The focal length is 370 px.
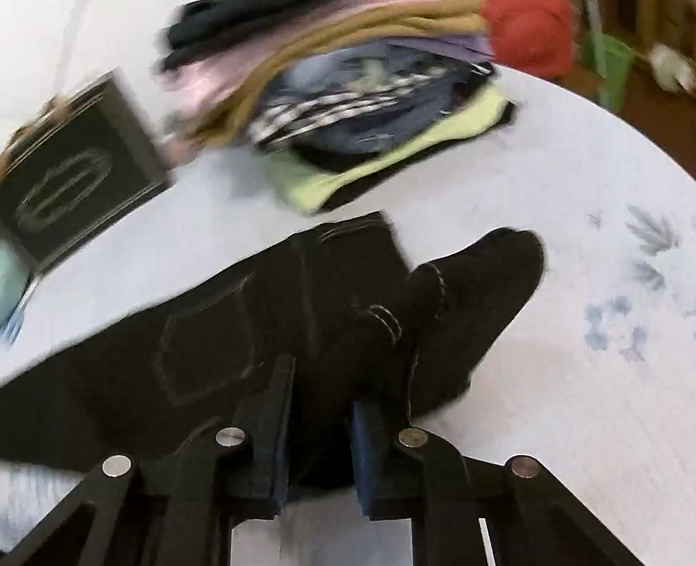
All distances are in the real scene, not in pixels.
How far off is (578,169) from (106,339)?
48.0cm

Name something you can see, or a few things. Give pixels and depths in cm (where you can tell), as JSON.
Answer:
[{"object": "black box", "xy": [74, 173], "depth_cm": 37.2}, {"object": "back pocket", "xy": [207, 348], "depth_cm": 27.2}, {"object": "waistband", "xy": [473, 294]}, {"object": "red bag", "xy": [528, 15], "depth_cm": 56.5}, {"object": "jeans", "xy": [261, 330], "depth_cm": 27.0}]

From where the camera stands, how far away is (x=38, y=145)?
1.053 ft

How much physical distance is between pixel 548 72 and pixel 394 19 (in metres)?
0.69

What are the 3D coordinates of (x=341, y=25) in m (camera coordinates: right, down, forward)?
(-0.001, -0.183, 0.221)

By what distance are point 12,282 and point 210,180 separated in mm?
354

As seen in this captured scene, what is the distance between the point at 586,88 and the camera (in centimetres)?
75.1

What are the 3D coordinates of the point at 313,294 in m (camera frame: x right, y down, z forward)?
(-0.026, 0.008, 0.277)

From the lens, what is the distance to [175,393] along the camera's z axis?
0.25 meters

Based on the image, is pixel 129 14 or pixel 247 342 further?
pixel 129 14

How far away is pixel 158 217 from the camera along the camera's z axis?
420mm

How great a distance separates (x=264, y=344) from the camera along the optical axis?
262 millimetres

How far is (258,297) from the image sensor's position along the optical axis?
0.29m

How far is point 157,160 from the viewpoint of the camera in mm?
428

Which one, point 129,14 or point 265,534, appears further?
point 129,14

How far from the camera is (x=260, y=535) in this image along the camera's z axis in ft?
0.64

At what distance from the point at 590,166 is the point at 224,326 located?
1.222 feet

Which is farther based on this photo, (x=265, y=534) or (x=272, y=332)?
(x=272, y=332)
